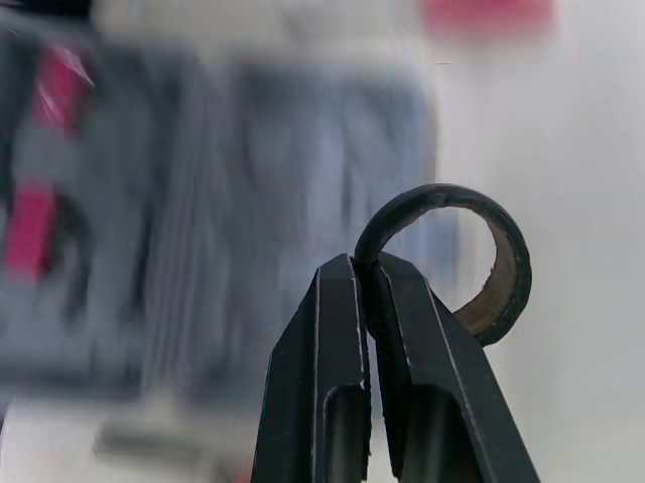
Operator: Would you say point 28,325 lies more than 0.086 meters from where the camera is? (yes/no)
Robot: yes
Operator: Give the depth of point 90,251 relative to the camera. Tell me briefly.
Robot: It's roughly 0.208 meters from the lens.
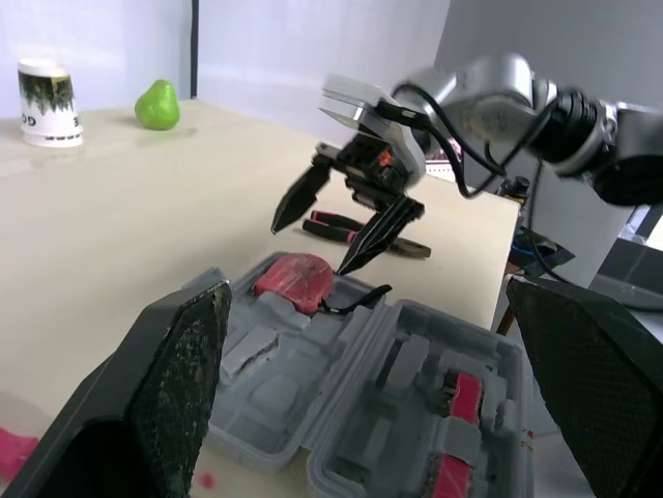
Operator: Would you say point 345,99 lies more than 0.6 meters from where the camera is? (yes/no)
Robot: no
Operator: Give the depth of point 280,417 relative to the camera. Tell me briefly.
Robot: It's roughly 0.240 meters from the lens.
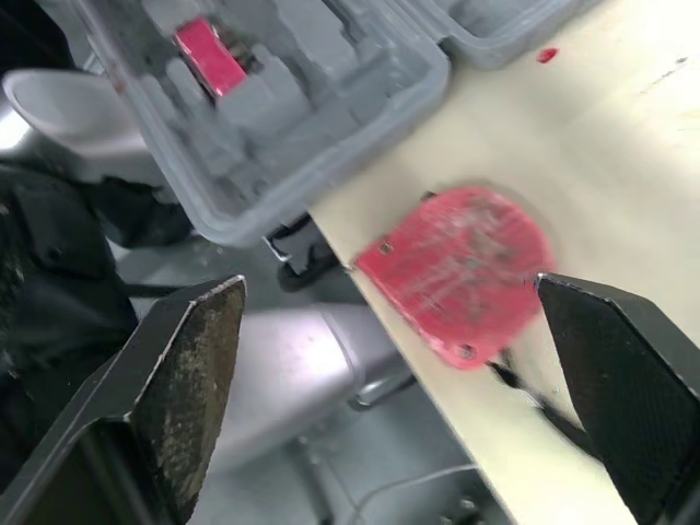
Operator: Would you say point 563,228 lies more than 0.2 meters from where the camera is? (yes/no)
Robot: no
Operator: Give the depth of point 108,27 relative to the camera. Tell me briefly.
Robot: It's roughly 0.231 meters from the lens.
